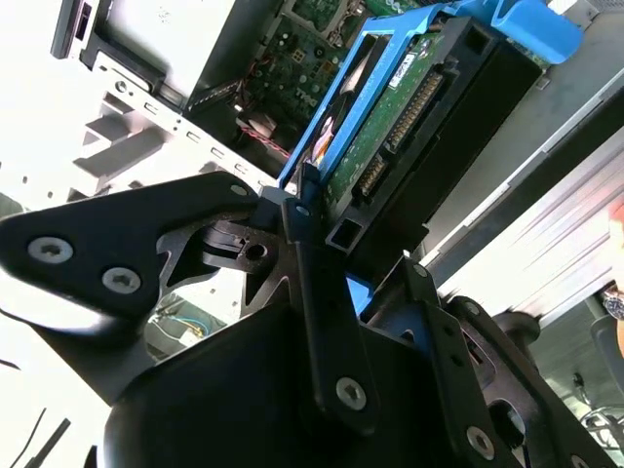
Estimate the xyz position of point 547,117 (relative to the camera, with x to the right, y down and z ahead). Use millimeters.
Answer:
(210, -102, 340)

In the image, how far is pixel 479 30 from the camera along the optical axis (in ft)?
0.324

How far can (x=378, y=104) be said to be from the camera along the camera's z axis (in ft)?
0.441

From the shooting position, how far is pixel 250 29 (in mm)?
338

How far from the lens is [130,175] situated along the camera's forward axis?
1.696 feet

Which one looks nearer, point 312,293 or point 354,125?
point 312,293

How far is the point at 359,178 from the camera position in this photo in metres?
0.118

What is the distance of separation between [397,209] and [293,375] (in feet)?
0.209

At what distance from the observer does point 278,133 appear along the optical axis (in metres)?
0.343

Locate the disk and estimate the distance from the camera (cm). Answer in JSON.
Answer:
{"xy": [409, 106], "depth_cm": 11.0}

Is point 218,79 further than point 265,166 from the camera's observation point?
Yes

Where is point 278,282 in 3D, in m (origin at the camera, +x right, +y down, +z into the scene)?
(-0.008, 0.013, 0.099)

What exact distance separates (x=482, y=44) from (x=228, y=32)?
24.0 cm

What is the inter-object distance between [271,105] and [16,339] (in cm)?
38.0

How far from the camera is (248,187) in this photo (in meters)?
0.116

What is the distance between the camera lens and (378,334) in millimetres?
91

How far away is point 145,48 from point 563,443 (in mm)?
326

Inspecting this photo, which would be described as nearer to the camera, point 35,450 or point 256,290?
point 256,290
